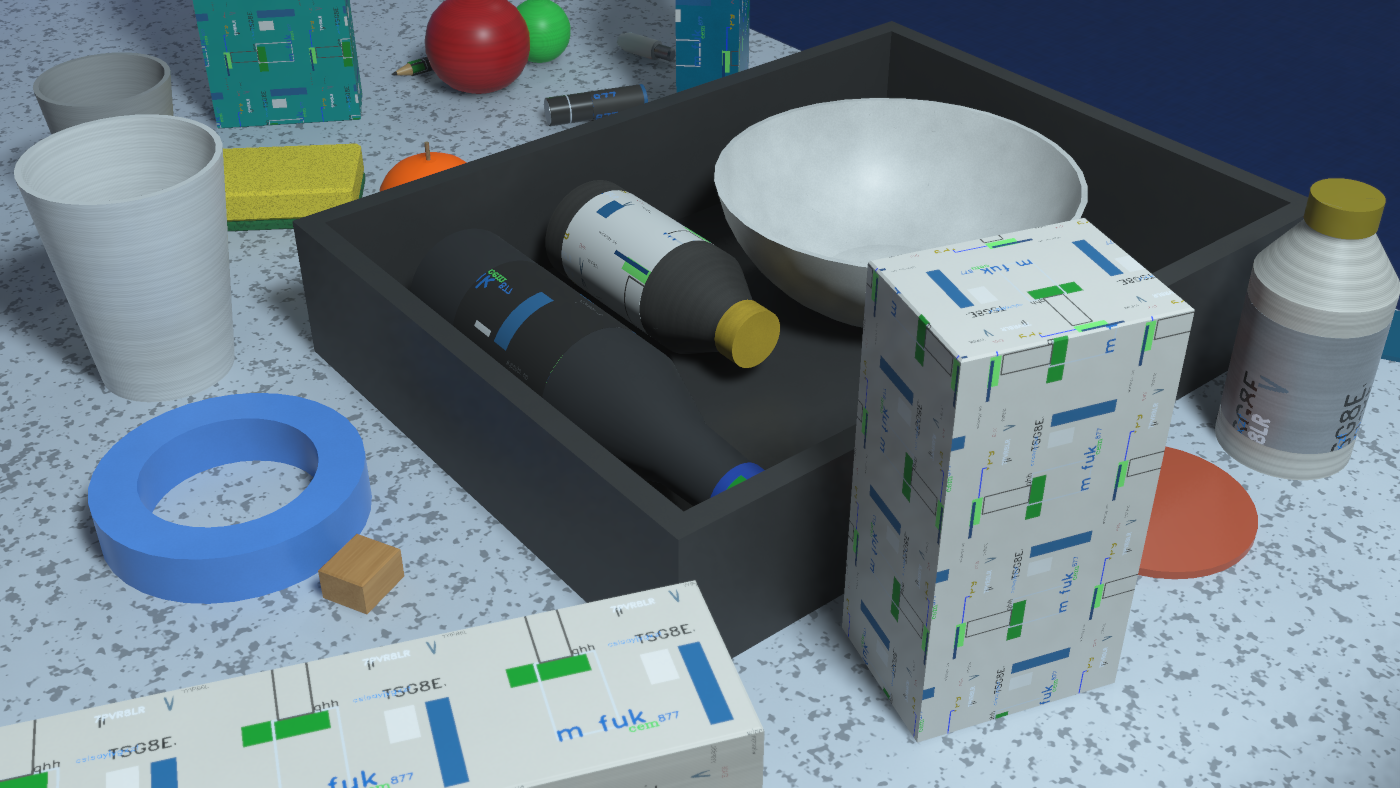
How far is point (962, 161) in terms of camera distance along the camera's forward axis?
87.0 centimetres

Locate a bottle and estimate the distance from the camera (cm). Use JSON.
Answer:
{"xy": [658, 275], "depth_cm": 75.5}

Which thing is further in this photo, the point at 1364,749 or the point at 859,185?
the point at 859,185

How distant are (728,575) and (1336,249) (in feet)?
0.965

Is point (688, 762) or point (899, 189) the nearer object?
point (688, 762)

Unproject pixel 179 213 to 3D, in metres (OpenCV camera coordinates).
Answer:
(-0.233, -0.081, 0.699)

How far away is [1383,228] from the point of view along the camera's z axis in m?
2.130

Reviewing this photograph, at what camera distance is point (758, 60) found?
1.091 meters

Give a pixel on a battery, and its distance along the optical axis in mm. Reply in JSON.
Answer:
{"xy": [592, 104], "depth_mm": 1000}

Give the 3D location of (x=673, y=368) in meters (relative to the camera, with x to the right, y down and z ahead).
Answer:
(-0.012, -0.011, 0.689)

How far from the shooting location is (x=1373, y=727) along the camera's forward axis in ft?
1.919

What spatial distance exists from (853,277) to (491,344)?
171 millimetres

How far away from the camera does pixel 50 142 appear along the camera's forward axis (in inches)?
28.80

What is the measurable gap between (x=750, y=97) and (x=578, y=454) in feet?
1.172

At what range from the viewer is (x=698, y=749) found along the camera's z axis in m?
0.330

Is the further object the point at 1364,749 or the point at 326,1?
the point at 326,1

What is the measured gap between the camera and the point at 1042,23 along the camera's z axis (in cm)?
272.5

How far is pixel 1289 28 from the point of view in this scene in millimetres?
2706

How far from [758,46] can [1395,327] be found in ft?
1.603
